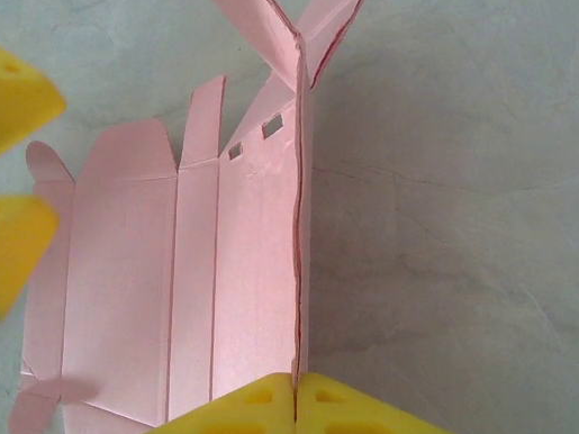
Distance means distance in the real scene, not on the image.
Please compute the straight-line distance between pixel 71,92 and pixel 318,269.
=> Best guess: 28.0 cm.
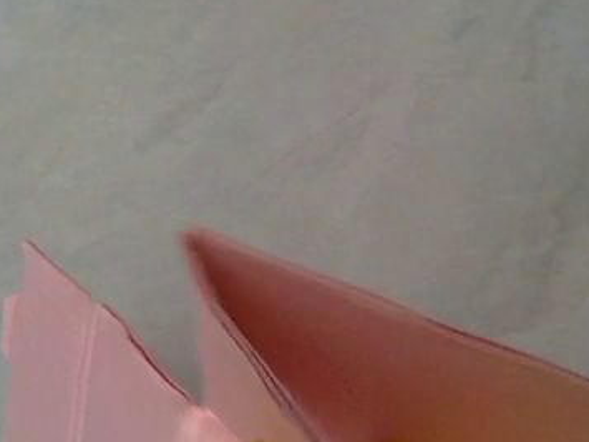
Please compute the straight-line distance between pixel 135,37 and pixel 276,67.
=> Best guess: 7.5 cm.
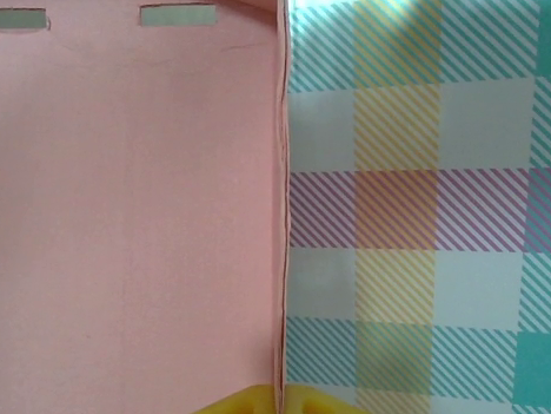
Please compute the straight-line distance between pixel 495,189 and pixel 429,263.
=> Best guess: 10.3 cm.
